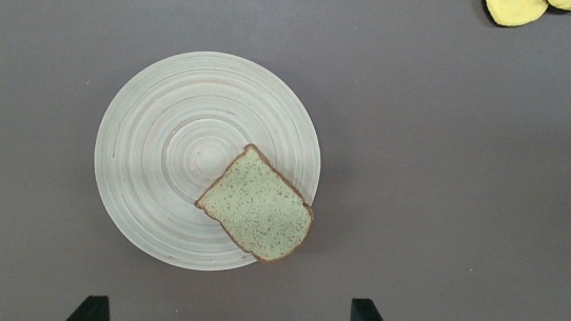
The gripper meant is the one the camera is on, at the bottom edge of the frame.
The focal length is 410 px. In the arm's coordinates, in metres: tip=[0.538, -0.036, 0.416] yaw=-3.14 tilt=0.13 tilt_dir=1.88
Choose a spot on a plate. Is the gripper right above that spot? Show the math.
Plate: at (183, 118)
Going straight down, the gripper lands at: (239, 135)
Error right in the image ≈ -0.074 m
Error up in the image ≈ 0.027 m
Image right, in the arm's axes = (cos(yaw), sin(yaw)) = (cos(-3.14), sin(-3.14)) = (-1.000, -0.002)
Image up, in the arm's axes = (-sin(yaw), cos(yaw)) = (0.002, -1.000)
Move = error right · image right + error up · image up = -0.074 · (-1.000, -0.002) + 0.027 · (0.002, -1.000) = (0.074, -0.027) m
Goal = tip + move = (0.538, -0.036) + (0.074, -0.027) = (0.612, -0.063) m
Length of the move = √(0.074² + (-0.027)²) = 0.079 m
Lined up (within 0.02 m)? 0.079 ≥ 0.02, so no
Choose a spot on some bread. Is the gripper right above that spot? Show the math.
Bread: at (258, 207)
Going straight down, the gripper lands at: (239, 135)
Error right in the image ≈ 0.024 m
Error up in the image ≈ -0.092 m
Image right, in the arm's axes = (cos(yaw), sin(yaw)) = (cos(-3.14), sin(-3.14)) = (-1.000, -0.002)
Image up, in the arm's axes = (-sin(yaw), cos(yaw)) = (0.002, -1.000)
Move = error right · image right + error up · image up = 0.024 · (-1.000, -0.002) + (-0.092) · (0.002, -1.000) = (-0.024, 0.092) m
Goal = tip + move = (0.538, -0.036) + (-0.024, 0.092) = (0.514, 0.056) m
Length of the move = √((-0.024)² + 0.092²) = 0.095 m
Lined up (within 0.02 m)? 0.095 ≥ 0.02, so no
